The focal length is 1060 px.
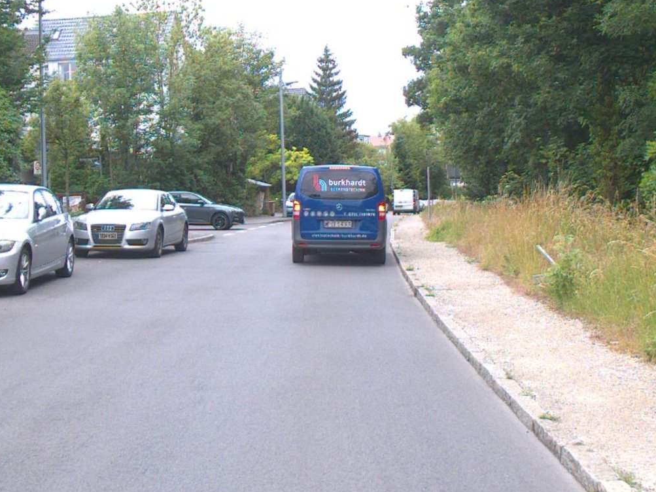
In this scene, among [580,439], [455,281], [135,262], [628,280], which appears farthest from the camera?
[135,262]

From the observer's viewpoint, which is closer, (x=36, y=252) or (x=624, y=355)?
(x=624, y=355)

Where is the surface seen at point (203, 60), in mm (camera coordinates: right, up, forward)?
(-6154, 8695, 51394)

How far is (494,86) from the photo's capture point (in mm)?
36837

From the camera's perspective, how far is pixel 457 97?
3721 cm

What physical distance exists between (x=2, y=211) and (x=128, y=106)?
32.5 meters

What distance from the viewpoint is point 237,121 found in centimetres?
5343

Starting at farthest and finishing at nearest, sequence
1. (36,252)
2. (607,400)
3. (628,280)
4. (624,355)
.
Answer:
(36,252) > (628,280) > (624,355) > (607,400)

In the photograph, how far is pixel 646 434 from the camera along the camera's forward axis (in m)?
6.49

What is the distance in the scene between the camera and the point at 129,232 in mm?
21508

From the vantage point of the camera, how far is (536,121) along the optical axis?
110 ft

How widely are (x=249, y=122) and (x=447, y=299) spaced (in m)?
42.7

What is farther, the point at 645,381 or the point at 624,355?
the point at 624,355

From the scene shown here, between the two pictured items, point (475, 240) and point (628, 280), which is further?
point (475, 240)

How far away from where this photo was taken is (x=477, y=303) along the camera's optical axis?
13.1m

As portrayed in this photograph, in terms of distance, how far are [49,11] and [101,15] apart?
75.2 ft

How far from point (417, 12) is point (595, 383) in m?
64.2

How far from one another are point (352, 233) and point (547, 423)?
43.8 feet

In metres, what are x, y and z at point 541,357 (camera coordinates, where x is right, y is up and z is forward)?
(1.84, -0.91, 9.24)

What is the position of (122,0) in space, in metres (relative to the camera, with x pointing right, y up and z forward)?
(-10.36, 11.77, 52.39)

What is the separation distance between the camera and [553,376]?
8.28m

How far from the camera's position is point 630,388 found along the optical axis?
25.7 feet

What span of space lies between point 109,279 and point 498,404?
1008cm
